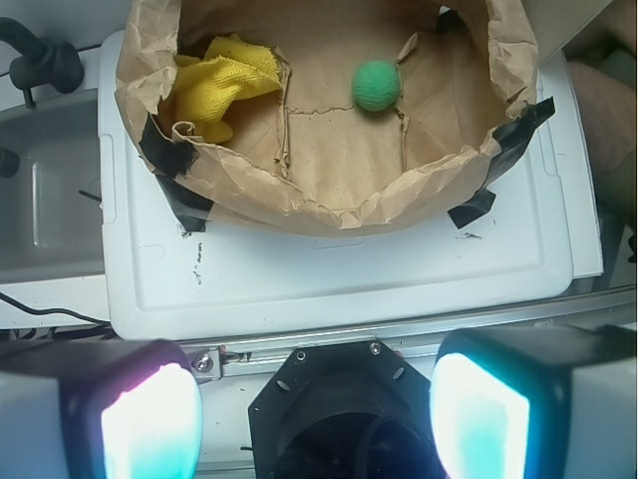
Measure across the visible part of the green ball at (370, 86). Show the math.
True span ≈ 4.4 cm
Edge pixels: (351, 86), (401, 86)
Span in pixels = 401 - 351 = 50 px
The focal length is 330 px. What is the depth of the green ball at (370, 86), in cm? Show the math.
Depth = focal length * true span / span in pixels = 330 * 4.4 / 50 = 29.0 cm
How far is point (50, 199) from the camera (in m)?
0.324
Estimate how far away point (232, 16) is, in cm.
28.4
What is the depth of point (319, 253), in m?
0.294
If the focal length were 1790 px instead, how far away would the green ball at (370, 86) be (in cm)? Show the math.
Depth = focal length * true span / span in pixels = 1790 * 4.4 / 50 = 157.5 cm
